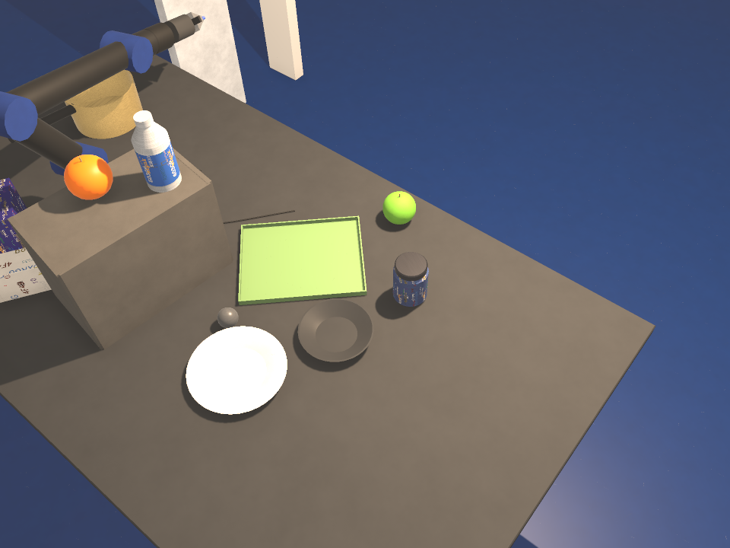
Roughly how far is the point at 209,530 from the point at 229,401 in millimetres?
222

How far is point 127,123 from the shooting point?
169.4cm

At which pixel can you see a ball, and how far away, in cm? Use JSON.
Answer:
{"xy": [227, 317], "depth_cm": 131.6}

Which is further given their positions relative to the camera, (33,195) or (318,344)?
(33,195)

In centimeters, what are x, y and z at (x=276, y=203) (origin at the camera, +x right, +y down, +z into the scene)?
(-19.7, -15.6, 154.7)

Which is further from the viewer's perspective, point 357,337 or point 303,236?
point 303,236

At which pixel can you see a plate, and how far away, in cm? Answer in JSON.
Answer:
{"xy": [236, 370], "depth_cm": 128.2}

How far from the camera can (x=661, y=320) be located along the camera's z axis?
7.709 ft

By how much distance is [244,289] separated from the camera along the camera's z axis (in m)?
1.397

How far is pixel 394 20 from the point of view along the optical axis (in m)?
3.497

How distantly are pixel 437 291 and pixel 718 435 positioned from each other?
124.0cm

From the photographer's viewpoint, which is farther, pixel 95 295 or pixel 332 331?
pixel 332 331

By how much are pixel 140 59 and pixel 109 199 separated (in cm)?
42.1

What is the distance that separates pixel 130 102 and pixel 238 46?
72.87 inches

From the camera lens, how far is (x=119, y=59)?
4.778 ft

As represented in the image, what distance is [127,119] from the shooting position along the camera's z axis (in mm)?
1687

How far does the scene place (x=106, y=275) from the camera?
1.215 metres

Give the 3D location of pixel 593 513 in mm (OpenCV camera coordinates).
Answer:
(641, 671, 1956)

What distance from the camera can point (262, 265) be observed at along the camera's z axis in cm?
143.5
